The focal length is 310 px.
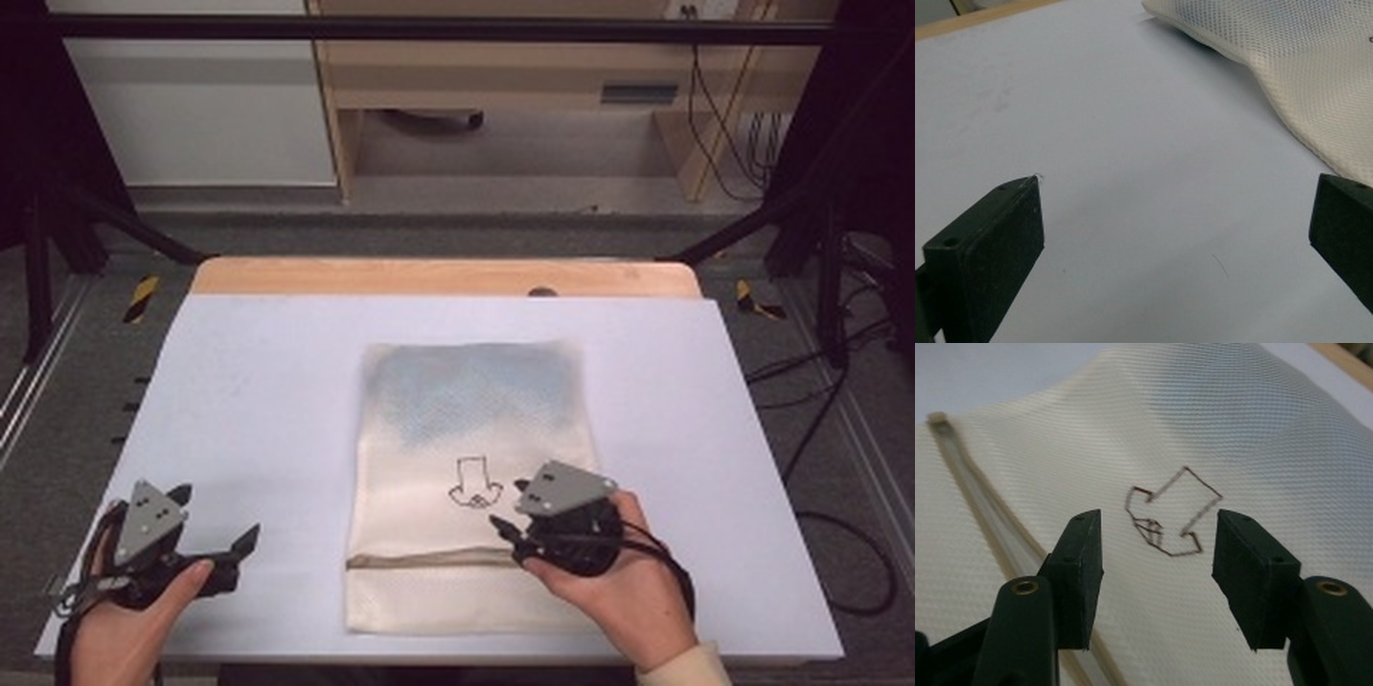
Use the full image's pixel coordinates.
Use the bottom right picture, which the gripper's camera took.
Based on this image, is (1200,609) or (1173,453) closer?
(1200,609)

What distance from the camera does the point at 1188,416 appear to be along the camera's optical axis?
0.228m

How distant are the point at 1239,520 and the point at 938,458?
0.189m

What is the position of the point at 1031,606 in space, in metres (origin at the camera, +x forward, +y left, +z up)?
(0.062, 0.023, -0.019)

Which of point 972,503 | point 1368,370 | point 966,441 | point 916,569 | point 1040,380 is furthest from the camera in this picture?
point 1368,370

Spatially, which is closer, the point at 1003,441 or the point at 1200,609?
the point at 1200,609

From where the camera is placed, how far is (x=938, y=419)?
20.6 centimetres

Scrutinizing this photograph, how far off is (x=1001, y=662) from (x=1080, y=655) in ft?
0.374

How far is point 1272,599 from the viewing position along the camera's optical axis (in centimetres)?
7.4

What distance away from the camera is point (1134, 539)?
19.0 cm

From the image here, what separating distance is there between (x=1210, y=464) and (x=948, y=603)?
178mm

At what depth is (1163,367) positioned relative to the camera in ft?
0.781

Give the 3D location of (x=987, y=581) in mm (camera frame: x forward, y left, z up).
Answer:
(161, 83, -35)

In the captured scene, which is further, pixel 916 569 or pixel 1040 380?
pixel 1040 380

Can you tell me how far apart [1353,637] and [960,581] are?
16.8 cm

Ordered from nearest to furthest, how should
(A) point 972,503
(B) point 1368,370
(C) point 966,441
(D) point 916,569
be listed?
(D) point 916,569
(A) point 972,503
(C) point 966,441
(B) point 1368,370

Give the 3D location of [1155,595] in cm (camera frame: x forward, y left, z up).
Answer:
(17.4, -0.7, -4.5)

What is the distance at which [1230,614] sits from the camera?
0.178m

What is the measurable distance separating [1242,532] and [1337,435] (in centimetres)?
18.7

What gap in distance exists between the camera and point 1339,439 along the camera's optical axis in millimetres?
223

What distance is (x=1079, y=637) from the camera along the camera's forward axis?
0.076 metres

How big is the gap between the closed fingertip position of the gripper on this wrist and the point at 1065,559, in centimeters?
4.5

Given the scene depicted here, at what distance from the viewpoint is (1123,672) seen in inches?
5.89

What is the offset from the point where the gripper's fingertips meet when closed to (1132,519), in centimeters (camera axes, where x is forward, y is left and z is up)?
(8.4, 1.2, 0.3)

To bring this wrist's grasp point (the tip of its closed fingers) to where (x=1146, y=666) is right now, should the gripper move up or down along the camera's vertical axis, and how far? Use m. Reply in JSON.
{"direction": "down", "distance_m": 0.069}

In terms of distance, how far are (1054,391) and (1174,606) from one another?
181 millimetres

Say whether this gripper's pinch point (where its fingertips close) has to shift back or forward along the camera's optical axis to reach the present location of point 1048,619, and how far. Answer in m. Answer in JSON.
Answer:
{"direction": "back", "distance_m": 0.054}
